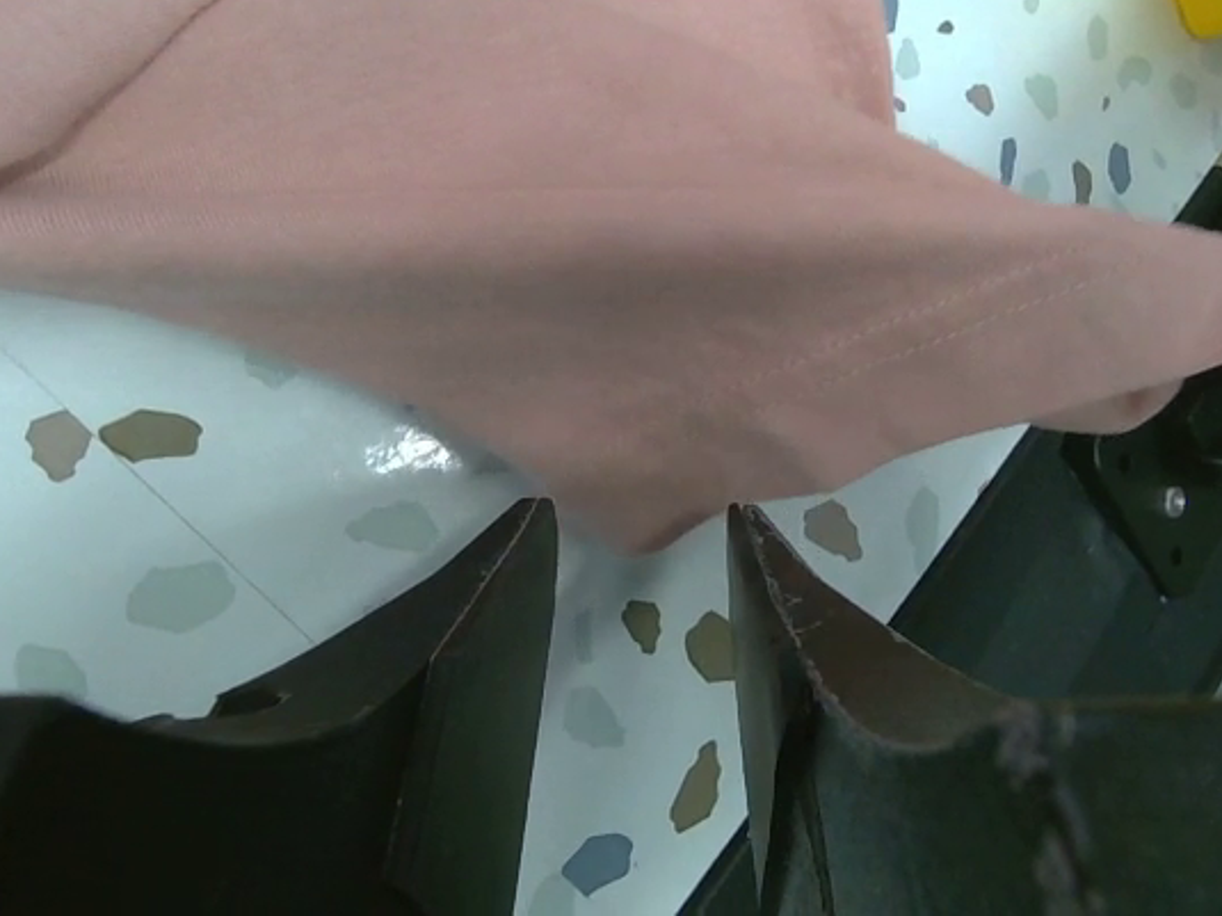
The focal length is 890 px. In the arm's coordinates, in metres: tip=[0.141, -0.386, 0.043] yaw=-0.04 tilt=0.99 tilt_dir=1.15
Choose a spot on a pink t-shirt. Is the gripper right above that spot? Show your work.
Pink t-shirt: pixel (515, 163)
Going straight down, the gripper lands at: (583, 509)
Gap right in the image ≈ -0.014 m
Gap up in the image ≈ 0.065 m
Image right, in the arm's axes = (cos(yaw), sin(yaw)) = (cos(-0.04), sin(-0.04)) = (0.999, -0.040)
Image up, in the arm's axes = (-sin(yaw), cos(yaw)) = (0.040, 0.999)
Move = gap right × image right + gap up × image up = -0.014 × (0.999, -0.040) + 0.065 × (0.040, 0.999) = (-0.011, 0.065) m
New position = tip + move = (0.141, -0.386) + (-0.011, 0.065) = (0.130, -0.321) m
Distance to move = √((-0.011)² + 0.065²) = 0.066 m
Lined up (within 0.02 m)? 0.066 ≥ 0.02, so no
